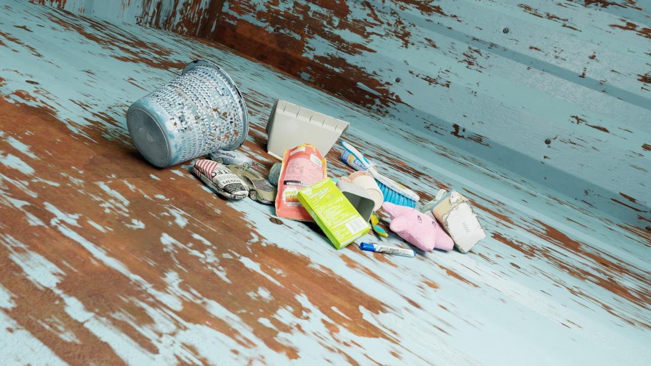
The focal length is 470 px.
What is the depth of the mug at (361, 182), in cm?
125.7
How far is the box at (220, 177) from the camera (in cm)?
103.6
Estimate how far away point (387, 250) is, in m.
1.03
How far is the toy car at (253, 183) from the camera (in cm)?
108.5
